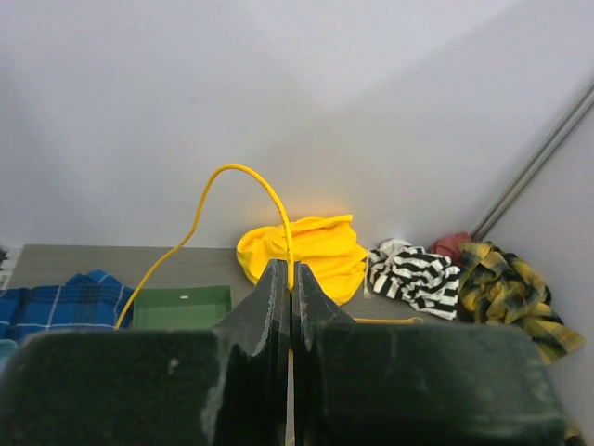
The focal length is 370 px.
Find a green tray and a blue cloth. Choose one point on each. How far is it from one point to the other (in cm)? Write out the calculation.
Green tray: at (178, 307), depth: about 75.6 cm
Blue cloth: at (91, 301), depth: about 65.8 cm
Offset in the image plane: about 13.2 cm
Depth offset = 75.6 - 65.8 = 9.8 cm
Distance = sqrt(offset in the image plane^2 + depth offset^2) = sqrt(13.2^2 + 9.8^2) = 16.4 cm
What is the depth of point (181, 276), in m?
0.818
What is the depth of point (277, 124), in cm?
69.6
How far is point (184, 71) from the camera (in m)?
0.594
